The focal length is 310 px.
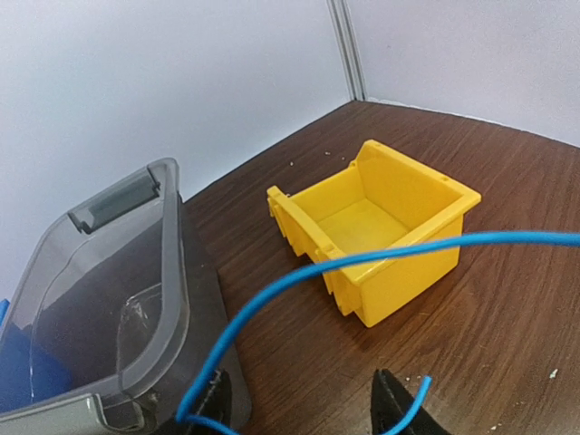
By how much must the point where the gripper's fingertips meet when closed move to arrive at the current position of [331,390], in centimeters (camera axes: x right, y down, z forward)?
(2.3, 6.6, 10.6)

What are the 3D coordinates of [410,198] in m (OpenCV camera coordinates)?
(0.105, -0.027, 0.272)

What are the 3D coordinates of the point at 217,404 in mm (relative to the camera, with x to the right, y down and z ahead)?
(-23, 51, 76)

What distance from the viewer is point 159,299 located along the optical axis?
31.9 cm

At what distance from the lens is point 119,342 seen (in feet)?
0.908

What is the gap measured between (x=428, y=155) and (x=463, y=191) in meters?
0.213

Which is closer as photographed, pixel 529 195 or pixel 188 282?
pixel 188 282

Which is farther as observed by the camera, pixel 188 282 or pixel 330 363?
pixel 330 363

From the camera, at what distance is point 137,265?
0.316 metres

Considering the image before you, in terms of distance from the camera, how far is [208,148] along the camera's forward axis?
515mm

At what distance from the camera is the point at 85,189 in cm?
39.8

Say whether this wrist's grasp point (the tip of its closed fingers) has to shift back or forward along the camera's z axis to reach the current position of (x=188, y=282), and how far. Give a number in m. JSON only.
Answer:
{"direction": "forward", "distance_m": 0.067}

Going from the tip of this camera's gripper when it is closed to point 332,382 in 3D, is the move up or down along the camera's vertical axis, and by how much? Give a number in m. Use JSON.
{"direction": "down", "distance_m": 0.061}

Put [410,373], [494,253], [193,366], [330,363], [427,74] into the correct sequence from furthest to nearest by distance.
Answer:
[427,74]
[494,253]
[330,363]
[410,373]
[193,366]

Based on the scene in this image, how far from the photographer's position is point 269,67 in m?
0.525

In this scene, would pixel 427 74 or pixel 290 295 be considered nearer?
pixel 290 295

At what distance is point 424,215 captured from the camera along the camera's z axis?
26.1 cm

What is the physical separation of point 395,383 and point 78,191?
496 millimetres

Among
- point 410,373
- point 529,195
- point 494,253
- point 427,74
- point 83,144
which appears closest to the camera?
point 410,373

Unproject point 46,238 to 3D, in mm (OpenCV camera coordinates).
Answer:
(-256, 12, 238)

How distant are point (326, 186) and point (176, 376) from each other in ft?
0.838

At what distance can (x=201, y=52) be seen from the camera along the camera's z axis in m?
0.436

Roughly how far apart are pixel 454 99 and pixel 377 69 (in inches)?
7.42

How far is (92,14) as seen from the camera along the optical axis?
30.2 cm

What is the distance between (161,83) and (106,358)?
0.399 meters

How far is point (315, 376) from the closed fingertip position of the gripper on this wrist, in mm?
133

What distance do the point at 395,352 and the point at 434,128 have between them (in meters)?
0.383
